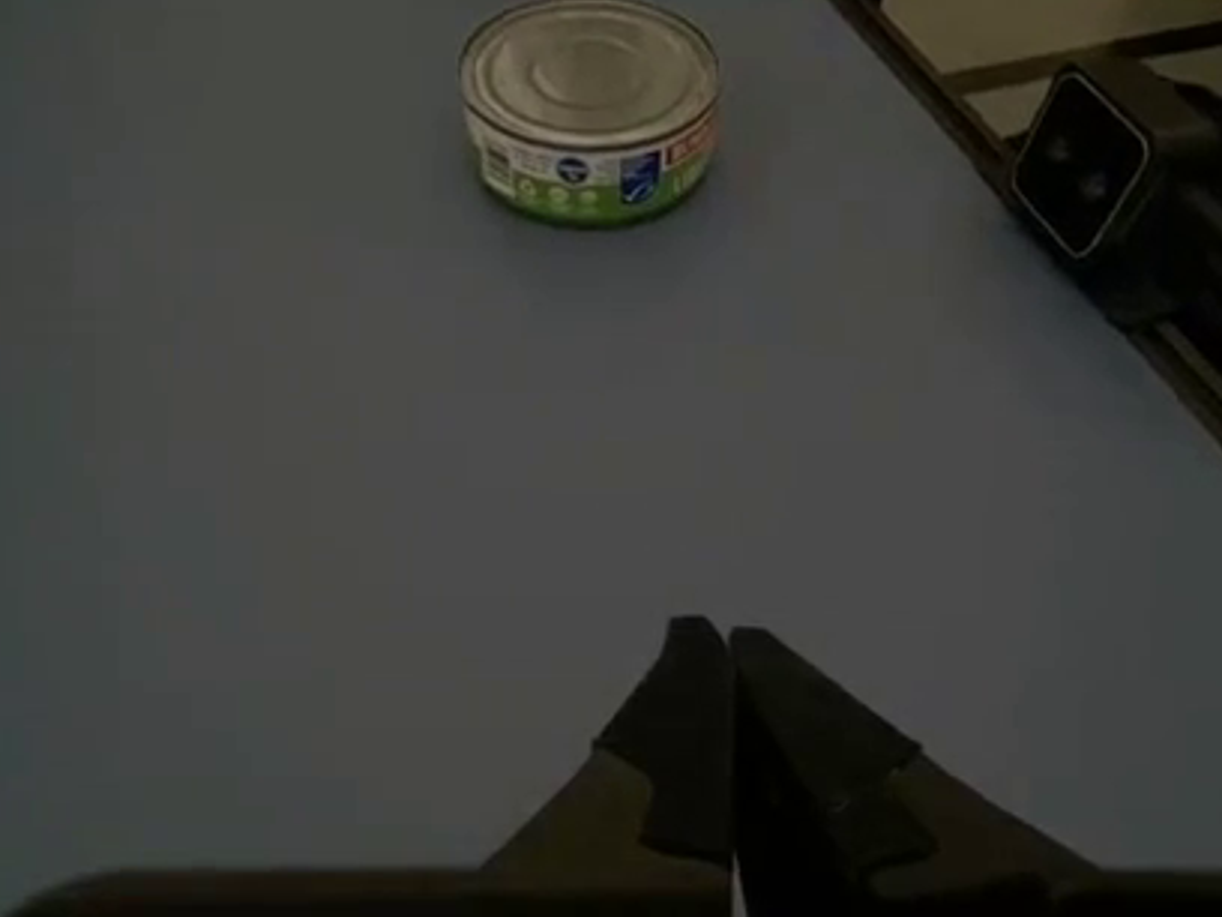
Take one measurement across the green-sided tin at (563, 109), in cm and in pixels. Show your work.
True size ~ 7.7 cm
Opposite edges: (465, 109), (714, 109)
Size in pixels = 714 - 465 = 249 px
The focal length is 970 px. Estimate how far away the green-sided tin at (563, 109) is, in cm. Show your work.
Depth = focal length * true size / size in pixels = 970 * 7.7 / 249 = 30.0 cm
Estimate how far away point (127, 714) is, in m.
0.22
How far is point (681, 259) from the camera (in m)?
0.31
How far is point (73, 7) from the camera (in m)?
0.38
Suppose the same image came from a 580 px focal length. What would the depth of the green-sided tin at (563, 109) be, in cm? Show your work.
Depth = focal length * true size / size in pixels = 580 * 7.7 / 249 = 17.9 cm
